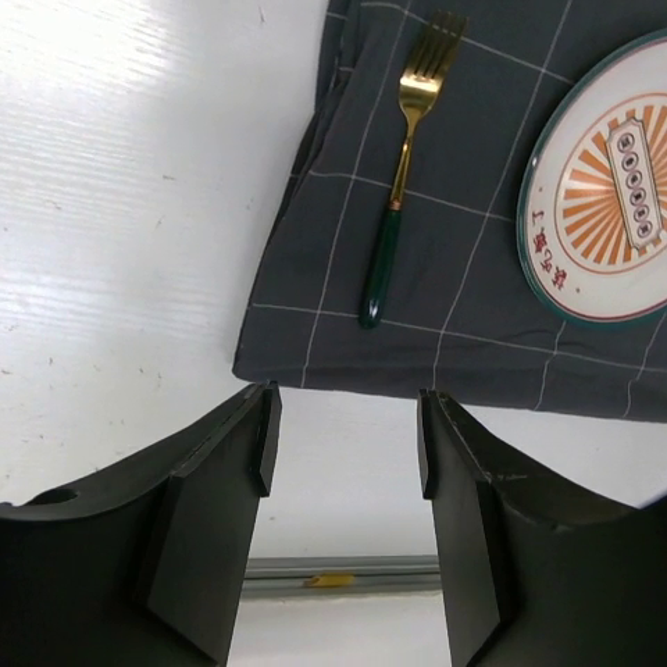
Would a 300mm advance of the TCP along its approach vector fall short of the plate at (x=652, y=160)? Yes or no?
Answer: no
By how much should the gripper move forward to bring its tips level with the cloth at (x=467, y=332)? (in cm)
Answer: 17.6cm
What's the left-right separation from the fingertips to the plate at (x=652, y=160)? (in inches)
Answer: right 7.9in
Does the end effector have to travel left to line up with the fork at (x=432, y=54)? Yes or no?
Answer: no
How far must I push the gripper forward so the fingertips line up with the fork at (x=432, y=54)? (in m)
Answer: 0.227m
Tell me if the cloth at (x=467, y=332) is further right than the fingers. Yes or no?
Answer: yes
